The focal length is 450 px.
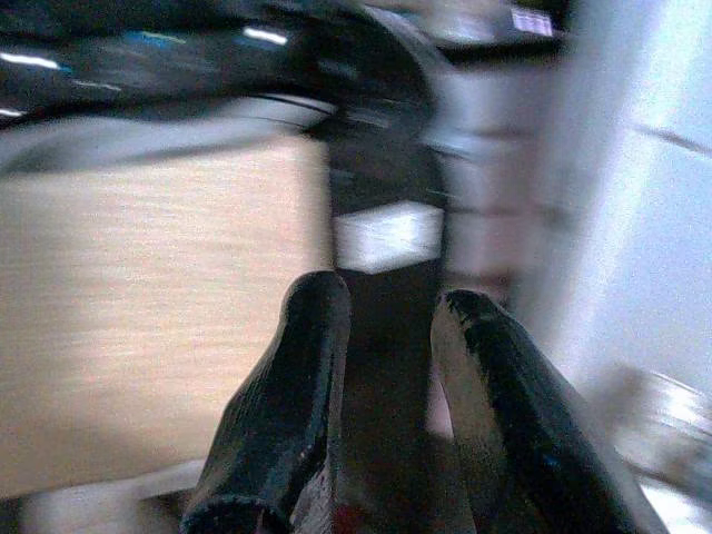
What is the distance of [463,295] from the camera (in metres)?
0.09

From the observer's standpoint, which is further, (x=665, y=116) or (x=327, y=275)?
(x=665, y=116)

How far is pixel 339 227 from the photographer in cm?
34.1

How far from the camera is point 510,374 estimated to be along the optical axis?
6.6 cm

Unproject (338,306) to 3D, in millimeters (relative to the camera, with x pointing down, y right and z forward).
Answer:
(9, -3, 85)

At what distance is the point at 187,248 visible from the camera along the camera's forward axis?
1.049 feet

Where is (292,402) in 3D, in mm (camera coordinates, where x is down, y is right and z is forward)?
(19, -9, 61)

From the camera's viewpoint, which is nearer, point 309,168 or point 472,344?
point 472,344

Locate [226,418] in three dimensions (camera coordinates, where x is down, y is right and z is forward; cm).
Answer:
(2.2, -1.8, 6.3)

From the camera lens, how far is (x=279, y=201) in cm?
32.0

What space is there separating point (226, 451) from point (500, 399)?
0.04 m

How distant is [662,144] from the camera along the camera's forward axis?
0.793 ft

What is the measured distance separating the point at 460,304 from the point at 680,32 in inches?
9.15

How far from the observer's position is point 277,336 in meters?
0.07

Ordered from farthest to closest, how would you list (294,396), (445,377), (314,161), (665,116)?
1. (314,161)
2. (665,116)
3. (445,377)
4. (294,396)

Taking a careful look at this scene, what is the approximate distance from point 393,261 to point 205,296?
0.15m

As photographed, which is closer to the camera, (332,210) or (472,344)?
(472,344)

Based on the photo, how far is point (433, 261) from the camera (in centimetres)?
38.6

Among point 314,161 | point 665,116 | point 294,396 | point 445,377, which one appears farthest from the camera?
point 314,161

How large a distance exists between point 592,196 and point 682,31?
97 mm

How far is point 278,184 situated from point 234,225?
0.142 ft

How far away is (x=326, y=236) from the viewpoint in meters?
0.34

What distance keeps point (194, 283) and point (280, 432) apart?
29.8 cm
